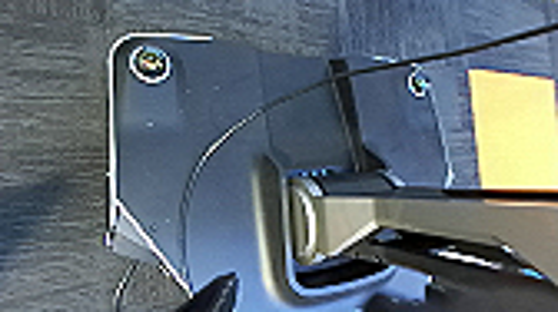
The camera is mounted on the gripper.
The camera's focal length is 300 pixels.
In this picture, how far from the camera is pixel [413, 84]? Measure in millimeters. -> Looks like 644 mm.
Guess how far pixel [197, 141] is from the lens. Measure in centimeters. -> It's roughly 43.5 cm from the lens.
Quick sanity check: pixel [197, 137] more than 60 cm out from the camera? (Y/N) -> N
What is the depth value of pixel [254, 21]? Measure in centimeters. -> 80.3 cm or so.
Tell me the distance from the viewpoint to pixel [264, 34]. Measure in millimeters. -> It's roughly 813 mm from the lens.
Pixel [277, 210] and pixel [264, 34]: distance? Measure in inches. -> Around 22.3 in, point to point.
